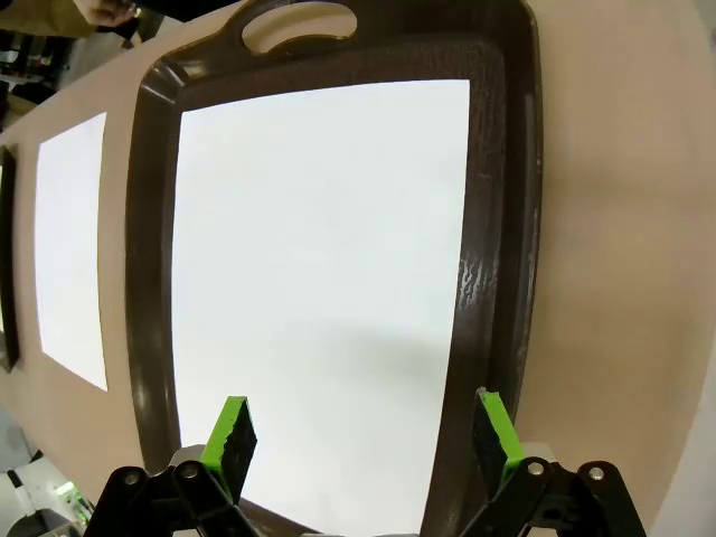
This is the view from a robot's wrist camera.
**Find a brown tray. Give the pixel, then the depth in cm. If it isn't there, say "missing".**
column 509, row 224, 18.3 cm

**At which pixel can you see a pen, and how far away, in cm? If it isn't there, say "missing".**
missing

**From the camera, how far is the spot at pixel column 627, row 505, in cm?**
around 8.0 cm

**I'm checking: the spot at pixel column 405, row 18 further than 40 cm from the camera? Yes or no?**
no

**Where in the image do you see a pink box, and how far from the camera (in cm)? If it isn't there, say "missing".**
missing

